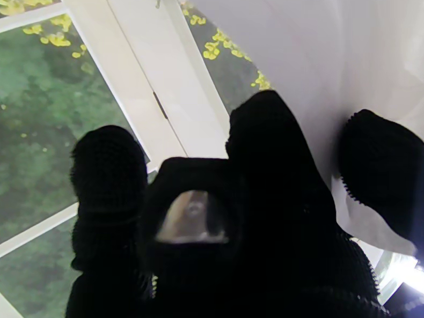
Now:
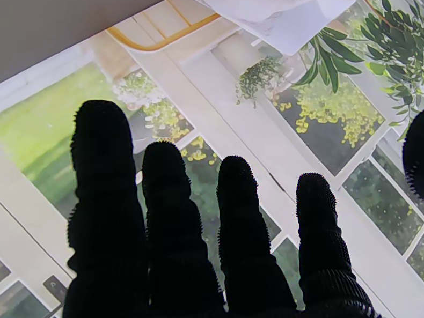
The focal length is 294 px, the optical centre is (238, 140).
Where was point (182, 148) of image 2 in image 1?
[37, 24]
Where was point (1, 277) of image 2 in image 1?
out of view
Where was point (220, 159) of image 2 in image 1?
[91, 56]
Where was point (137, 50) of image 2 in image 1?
out of view
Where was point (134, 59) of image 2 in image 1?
out of view
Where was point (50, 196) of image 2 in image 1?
out of view
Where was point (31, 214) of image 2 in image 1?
out of view
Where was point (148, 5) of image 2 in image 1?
out of view
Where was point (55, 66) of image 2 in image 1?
out of view
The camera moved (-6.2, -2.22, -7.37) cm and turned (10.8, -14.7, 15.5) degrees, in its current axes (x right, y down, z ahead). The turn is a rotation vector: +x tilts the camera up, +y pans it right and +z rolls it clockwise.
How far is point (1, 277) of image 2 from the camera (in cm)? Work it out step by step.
Match in image 1: out of view, so can't triangulate
Estimated depth: about 36.6 cm
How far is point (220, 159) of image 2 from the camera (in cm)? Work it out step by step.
Match in image 1: (91, 56)
Lens distortion: small
With the camera's turn undone = (91, 56) rotated by (-10.8, 14.7, -15.5) degrees = (170, 146)
Shift in x = 170 - 220 = -50 px
Pixels from centre = 170 - 238 = -68 px
Depth = (focal length * move right - pixels from centre * move ahead) / shift = (294 * (-6.2) - (-68) * (-7.37)) / (-50) = (-1822.8 - 501.16) / (-50) = -2323.96 / (-50) = 46.5 cm
